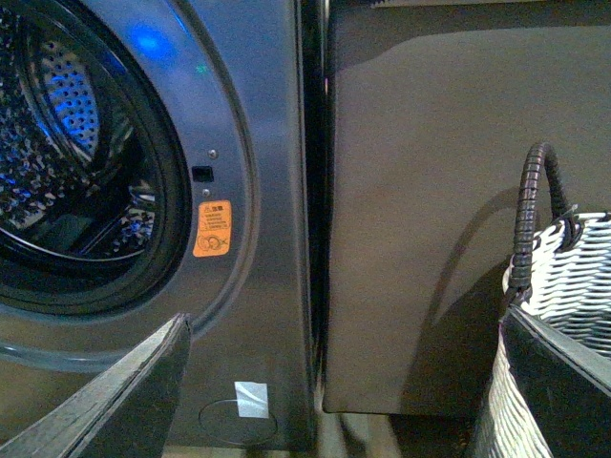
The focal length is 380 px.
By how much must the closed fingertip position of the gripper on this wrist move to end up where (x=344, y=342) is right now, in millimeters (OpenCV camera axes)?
(40, 113, 372)

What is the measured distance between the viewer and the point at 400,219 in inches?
14.69

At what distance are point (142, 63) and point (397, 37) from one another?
7.82 inches

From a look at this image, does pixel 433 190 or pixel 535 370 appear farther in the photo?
pixel 433 190

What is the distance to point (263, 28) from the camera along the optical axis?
0.27 metres

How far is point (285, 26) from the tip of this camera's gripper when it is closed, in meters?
0.24

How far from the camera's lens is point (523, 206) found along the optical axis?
23.8 centimetres

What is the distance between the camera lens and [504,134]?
32.1 cm

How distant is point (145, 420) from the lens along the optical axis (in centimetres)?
7.7

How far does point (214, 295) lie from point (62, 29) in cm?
27.2

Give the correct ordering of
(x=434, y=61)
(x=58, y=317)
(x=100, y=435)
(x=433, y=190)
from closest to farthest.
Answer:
1. (x=100, y=435)
2. (x=434, y=61)
3. (x=433, y=190)
4. (x=58, y=317)

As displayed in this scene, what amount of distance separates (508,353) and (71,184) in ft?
3.05

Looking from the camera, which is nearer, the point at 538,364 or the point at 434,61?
the point at 538,364

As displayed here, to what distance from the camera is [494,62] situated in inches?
11.56

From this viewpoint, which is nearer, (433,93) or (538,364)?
(538,364)

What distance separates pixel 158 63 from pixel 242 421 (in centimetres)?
46.6

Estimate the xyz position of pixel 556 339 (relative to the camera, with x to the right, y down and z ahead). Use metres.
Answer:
(0.055, 0.023, 0.083)

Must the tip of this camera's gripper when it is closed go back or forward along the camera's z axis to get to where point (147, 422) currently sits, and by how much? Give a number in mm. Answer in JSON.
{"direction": "back", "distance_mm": 22}

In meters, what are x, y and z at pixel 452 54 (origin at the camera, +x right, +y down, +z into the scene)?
(0.114, -0.139, 0.293)

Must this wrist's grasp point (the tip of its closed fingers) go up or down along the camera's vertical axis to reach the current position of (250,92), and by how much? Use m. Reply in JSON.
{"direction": "up", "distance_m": 0.133}

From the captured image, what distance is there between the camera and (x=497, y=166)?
1.104 feet

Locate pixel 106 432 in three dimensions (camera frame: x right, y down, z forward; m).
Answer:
(-0.034, 0.034, 0.065)

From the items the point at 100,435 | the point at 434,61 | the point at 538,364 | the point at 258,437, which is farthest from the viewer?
the point at 258,437

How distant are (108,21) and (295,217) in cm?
21.2

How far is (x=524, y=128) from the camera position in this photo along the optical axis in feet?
1.04

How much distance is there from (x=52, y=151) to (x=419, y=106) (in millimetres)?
797

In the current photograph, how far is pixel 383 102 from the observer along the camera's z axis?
0.32 metres
